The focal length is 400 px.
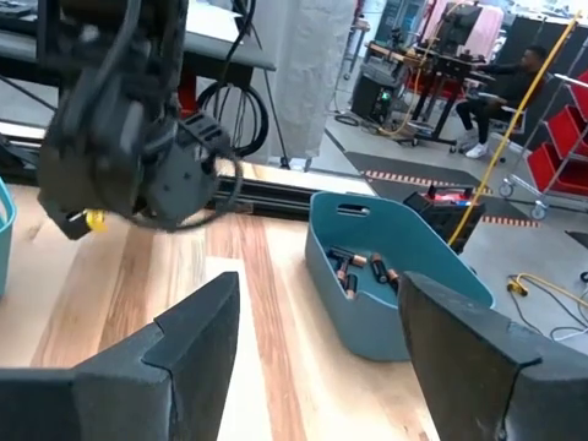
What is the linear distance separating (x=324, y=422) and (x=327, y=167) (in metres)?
2.927

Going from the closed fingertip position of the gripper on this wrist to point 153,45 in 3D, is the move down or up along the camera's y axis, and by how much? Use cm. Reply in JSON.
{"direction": "up", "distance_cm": 12.8}

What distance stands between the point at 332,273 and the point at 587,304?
8.751 ft

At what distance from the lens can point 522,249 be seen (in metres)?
2.849

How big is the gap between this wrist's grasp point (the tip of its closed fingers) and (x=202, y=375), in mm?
45

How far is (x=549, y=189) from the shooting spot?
134.83 inches

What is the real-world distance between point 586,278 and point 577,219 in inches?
47.52

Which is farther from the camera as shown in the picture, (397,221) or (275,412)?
(397,221)

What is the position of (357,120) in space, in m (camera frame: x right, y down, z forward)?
(0.702, -1.119, 4.482)

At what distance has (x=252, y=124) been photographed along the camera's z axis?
4.378ft

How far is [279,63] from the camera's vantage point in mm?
2028

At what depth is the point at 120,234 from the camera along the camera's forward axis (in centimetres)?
43.7

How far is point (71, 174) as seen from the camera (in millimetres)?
234

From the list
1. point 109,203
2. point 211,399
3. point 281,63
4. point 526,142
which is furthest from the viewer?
point 526,142

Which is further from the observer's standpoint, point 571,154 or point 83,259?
point 571,154

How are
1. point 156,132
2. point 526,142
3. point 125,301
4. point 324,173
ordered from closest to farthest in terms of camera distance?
point 156,132 → point 125,301 → point 324,173 → point 526,142

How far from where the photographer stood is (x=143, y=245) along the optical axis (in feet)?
1.416

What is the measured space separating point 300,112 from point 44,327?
2035 mm

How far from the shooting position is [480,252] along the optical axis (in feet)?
8.625

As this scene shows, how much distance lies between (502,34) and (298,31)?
2979mm

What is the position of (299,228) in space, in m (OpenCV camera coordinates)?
(0.007, 0.011, 0.555)

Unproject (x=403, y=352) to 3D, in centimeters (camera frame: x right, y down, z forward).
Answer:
(10.1, 12.2, 37.0)

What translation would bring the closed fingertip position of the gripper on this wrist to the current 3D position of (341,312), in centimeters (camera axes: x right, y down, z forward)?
(3.8, 6.9, 27.0)

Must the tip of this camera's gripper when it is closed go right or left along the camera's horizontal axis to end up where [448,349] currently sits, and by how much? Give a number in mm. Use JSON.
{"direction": "right", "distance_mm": 24}

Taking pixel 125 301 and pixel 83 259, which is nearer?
pixel 125 301

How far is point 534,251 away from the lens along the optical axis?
2886mm

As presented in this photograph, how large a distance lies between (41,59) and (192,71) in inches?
23.85
